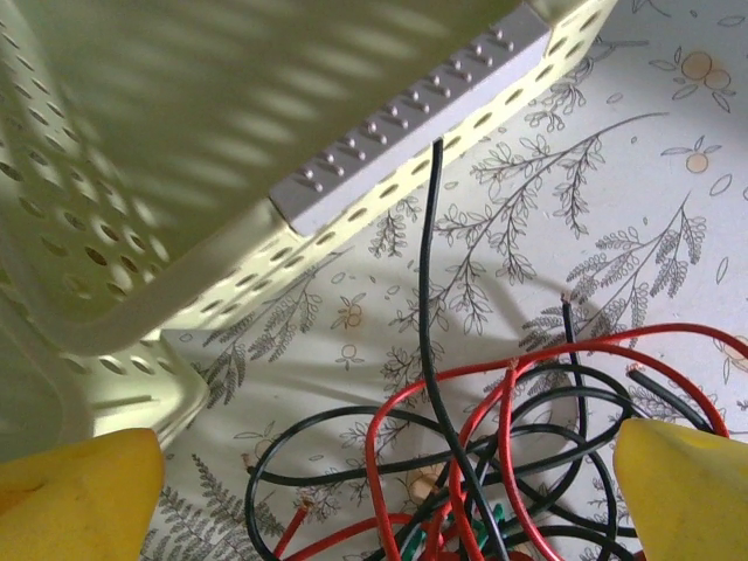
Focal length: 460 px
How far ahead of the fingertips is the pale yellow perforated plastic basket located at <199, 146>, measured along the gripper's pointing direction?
139mm
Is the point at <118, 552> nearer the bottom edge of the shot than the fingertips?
Yes
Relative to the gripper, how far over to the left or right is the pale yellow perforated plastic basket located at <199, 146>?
82mm to the left
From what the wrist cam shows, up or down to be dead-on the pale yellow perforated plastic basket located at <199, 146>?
Up
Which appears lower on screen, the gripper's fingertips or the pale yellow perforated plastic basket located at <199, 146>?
The gripper's fingertips
